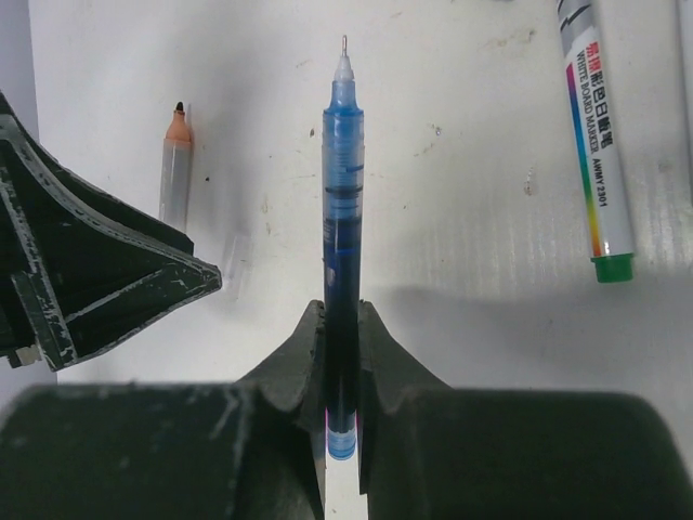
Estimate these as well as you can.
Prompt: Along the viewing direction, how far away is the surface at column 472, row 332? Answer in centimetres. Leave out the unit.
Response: 15.5

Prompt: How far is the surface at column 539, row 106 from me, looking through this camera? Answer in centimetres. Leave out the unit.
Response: 13.5

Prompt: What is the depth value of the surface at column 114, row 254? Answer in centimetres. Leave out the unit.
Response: 18.5

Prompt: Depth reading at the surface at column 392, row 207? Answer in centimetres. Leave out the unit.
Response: 17.8

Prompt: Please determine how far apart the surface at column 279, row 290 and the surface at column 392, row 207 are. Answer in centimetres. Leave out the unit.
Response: 8.9

